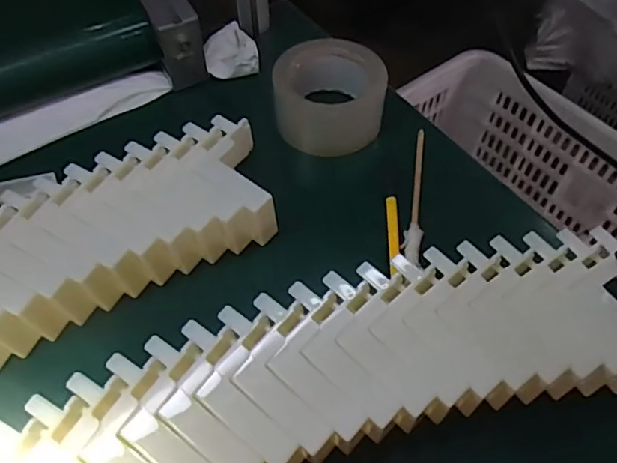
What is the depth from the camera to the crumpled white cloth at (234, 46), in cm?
58.8
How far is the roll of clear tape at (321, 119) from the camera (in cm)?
53.6
